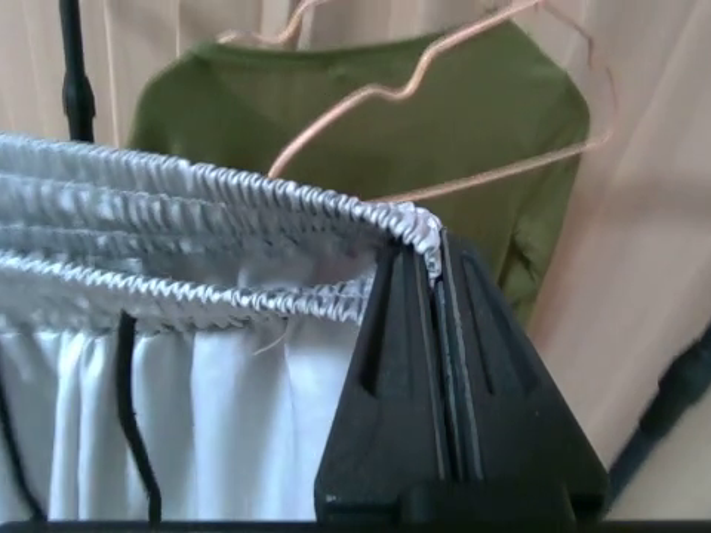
> i need the depth for pixel (x=682, y=387)
(in inches)
14.1 inches.
> From the camera's viewpoint, is pixel (x=682, y=282) closer in than pixel (x=686, y=88)? (Y/N)
N.
> Which one's nearer, pixel (x=139, y=40) or pixel (x=704, y=104)?
Pixel (x=704, y=104).
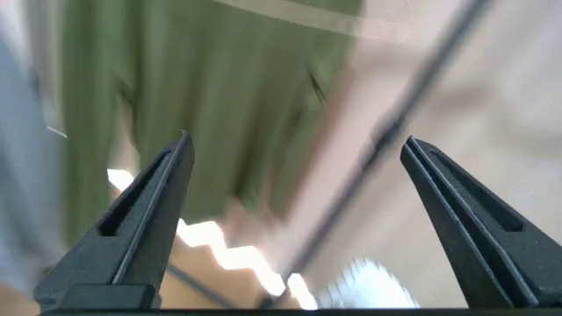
> i need the depth for pixel (x=371, y=78)
(in inches)
24.4 inches.
> From the camera's viewpoint, is pixel (x=25, y=159) closer in than pixel (x=506, y=85)? (Y/N)
N.
> Which one's nearer, pixel (x=515, y=45) or pixel (x=314, y=190)?
Pixel (x=515, y=45).
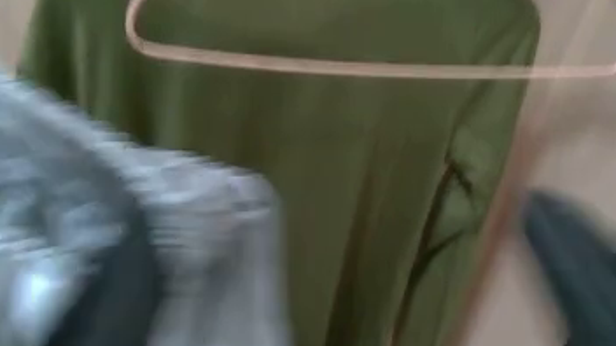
> i need the depth for pixel (x=541, y=180)
(in inches)
26.0 inches.
> From the camera's viewpoint, is pixel (x=494, y=331) closer in than pixel (x=438, y=35)? (Y/N)
N.
